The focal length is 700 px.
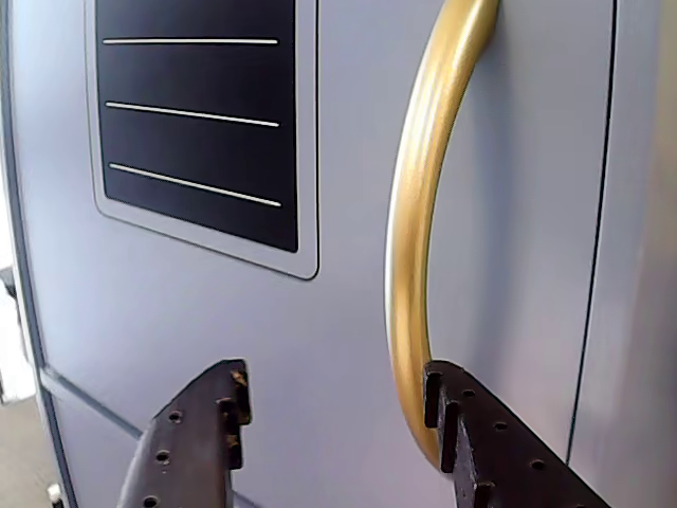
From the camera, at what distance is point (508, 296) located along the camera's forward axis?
0.631ft

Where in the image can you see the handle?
(415, 212)

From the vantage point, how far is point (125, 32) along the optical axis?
0.954ft

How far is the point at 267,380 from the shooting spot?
0.941ft

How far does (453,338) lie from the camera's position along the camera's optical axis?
210mm

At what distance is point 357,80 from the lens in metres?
0.21

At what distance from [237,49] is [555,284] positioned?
140 mm

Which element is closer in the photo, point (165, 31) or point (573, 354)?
point (573, 354)

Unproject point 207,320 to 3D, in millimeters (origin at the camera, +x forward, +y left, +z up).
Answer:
(306, 68, -31)

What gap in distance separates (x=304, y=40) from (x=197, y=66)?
0.06 meters

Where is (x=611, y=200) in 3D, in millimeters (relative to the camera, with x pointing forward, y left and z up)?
(163, -60, 12)

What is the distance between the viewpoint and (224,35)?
248mm

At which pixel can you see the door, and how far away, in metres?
(213,307), 0.299 metres

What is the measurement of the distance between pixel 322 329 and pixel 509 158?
4.16 inches

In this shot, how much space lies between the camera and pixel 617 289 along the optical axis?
0.17 metres

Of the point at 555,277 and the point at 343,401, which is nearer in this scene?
the point at 555,277

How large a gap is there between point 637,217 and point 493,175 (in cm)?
4.1

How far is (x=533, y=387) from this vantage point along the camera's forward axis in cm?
19.4
